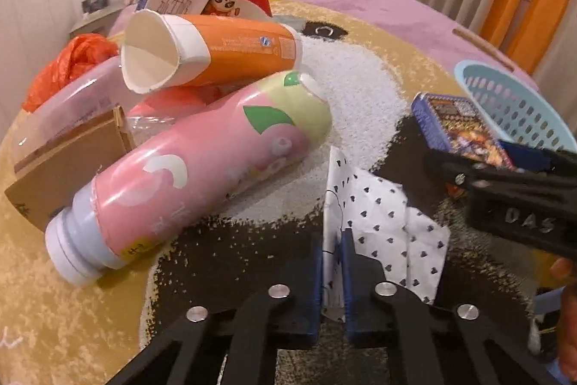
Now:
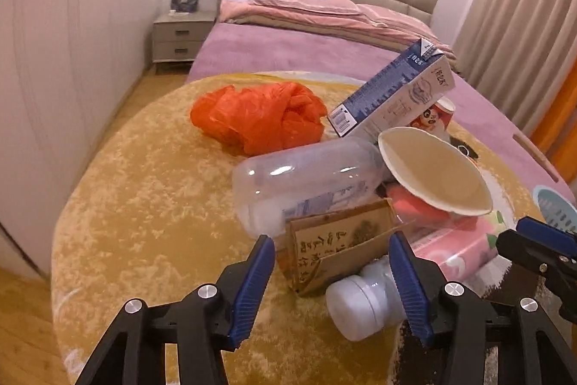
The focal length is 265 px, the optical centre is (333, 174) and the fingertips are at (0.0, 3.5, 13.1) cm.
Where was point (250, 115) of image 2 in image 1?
[47, 84]
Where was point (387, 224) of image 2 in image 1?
[116, 138]
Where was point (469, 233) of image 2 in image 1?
[213, 112]
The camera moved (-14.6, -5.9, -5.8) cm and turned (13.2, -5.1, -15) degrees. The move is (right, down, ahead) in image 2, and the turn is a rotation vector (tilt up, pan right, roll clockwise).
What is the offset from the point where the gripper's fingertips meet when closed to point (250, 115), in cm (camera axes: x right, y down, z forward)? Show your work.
Same point in image 1: (47, 84)
Lens distortion: too large to triangulate
Estimated depth ≈ 21.4 cm
Right of the camera ≈ -7.1 cm
Down from the camera ≈ -5.1 cm
From the fingertips = (right, down, depth) − fingertips = (-7.1, -5.1, 21.4) − (0.0, 3.5, 13.1) = (-7.1, -8.6, 8.3) cm
Between the fingers? no
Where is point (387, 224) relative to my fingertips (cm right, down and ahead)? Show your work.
Same point in image 1: (116, 138)
Lens distortion: too large to triangulate
Estimated depth ≈ 17.9 cm
Right of the camera ≈ 3.8 cm
Down from the camera ≈ 3.4 cm
From the fingertips = (right, down, depth) − fingertips = (3.8, 3.4, 17.9) − (0.0, 3.5, 13.1) = (3.8, -0.1, 4.8) cm
Between the fingers? no
